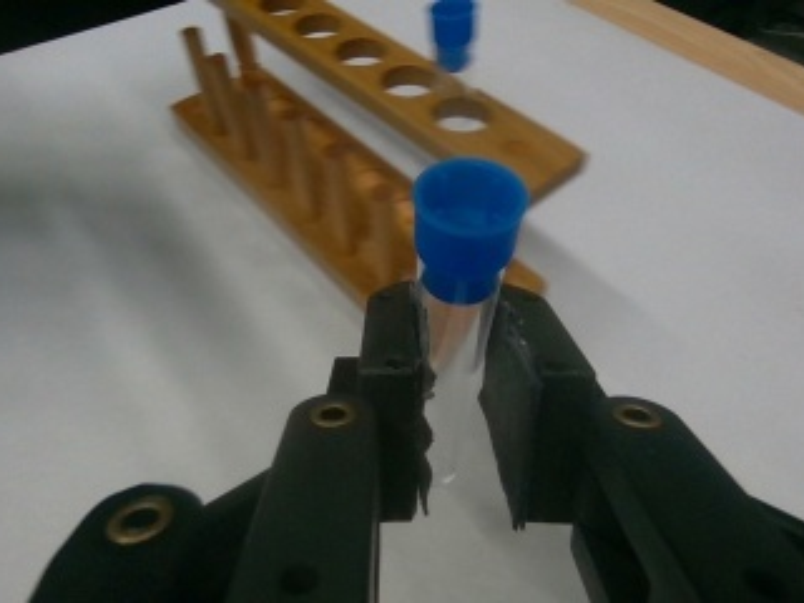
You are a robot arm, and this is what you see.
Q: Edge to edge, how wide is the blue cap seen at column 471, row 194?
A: 1.1 cm
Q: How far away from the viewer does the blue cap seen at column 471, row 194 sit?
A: 6.4 cm
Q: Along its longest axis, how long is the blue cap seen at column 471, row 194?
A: 1.9 cm
